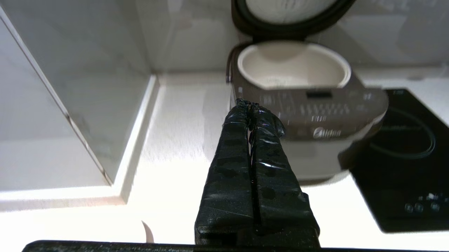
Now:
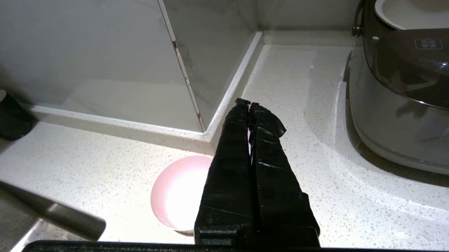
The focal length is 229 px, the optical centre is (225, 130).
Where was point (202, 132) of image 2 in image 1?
[110, 186]
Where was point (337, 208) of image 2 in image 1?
hidden
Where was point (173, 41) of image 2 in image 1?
[66, 115]
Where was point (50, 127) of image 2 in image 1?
out of view
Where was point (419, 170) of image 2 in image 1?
hidden
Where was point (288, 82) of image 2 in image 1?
[185, 121]
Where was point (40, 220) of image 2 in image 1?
out of view
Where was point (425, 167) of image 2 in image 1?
hidden
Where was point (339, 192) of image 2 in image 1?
hidden
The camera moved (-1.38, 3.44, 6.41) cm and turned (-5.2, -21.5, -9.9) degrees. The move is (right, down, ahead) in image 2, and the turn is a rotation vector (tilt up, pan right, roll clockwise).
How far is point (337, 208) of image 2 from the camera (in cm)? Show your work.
Match in image 1: hidden, so can't triangulate
Depth: about 32.6 cm
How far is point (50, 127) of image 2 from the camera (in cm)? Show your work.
Match in image 1: out of view, so can't triangulate
Depth: about 55.4 cm
